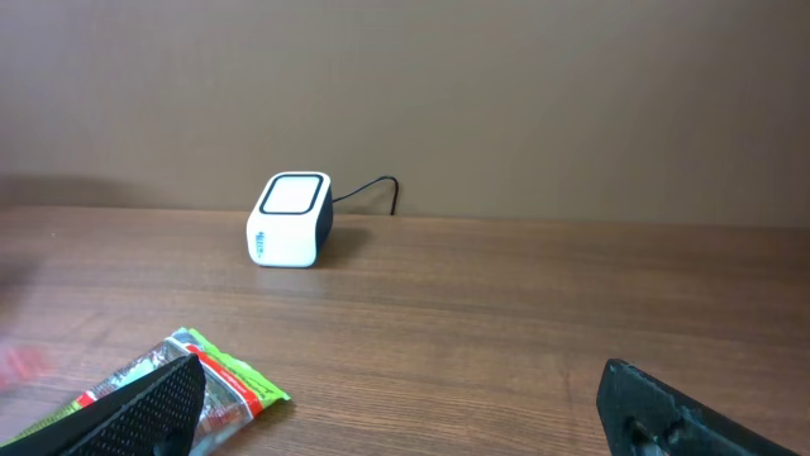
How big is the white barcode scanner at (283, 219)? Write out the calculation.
Real size ≈ 10.3 cm
Opposite edges: (248, 219), (332, 219)
Apparent size = 332 - 248 = 84 px
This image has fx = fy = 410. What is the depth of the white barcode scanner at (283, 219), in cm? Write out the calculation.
Depth = focal length * real size / apparent size = 410 * 10.3 / 84 = 50.3 cm
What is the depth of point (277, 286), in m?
0.475
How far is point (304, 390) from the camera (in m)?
0.333
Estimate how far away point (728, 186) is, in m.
0.545
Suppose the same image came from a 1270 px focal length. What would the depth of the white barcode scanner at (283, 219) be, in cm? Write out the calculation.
Depth = focal length * real size / apparent size = 1270 * 10.3 / 84 = 155.7 cm
